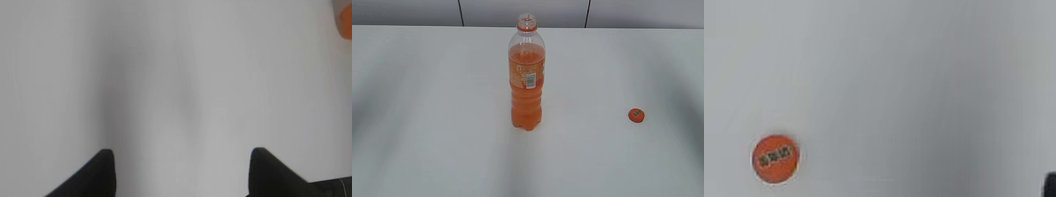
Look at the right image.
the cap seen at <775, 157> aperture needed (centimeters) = 2.9
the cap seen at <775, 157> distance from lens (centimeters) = 46.2
